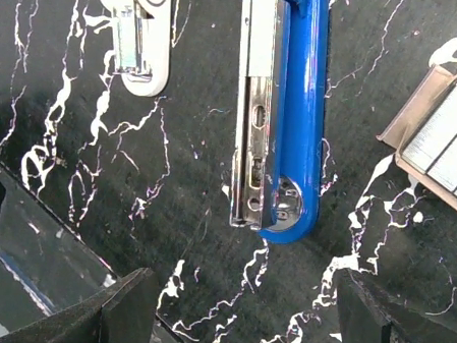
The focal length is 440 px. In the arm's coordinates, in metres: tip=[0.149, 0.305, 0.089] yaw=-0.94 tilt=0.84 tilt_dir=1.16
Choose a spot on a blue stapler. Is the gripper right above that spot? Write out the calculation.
Blue stapler: pixel (286, 2)
Spot straight below the gripper: (324, 239)
Error right in the image: about -0.013 m
Error up in the image: about 0.105 m
Image right, in the arm's axes = (cos(yaw), sin(yaw)) = (cos(-0.94), sin(-0.94)) = (0.590, -0.808)
Image up, in the arm's axes = (-sin(yaw), cos(yaw)) = (0.808, 0.590)
Move = error right * image right + error up * image up = -0.013 * (0.590, -0.808) + 0.105 * (0.808, 0.590) = (0.077, 0.072) m
Target = tip + move = (0.149, 0.305) + (0.077, 0.072) = (0.226, 0.377) m
Length of the move = sqrt(0.077^2 + 0.072^2) = 0.105 m
Lined up (within 0.02 m)? 0.105 >= 0.02, so no
